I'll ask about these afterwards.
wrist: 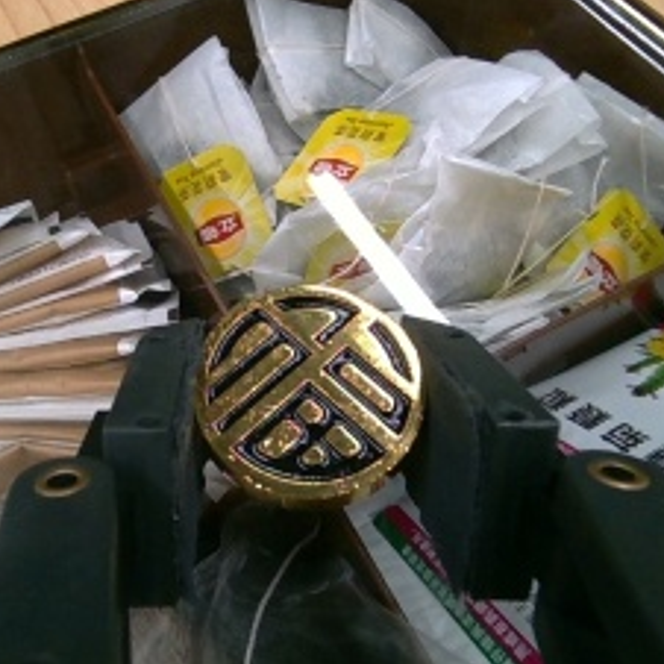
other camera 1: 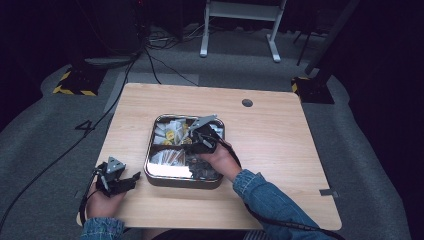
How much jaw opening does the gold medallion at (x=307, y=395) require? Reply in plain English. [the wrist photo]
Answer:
I'd say 0.029 metres.
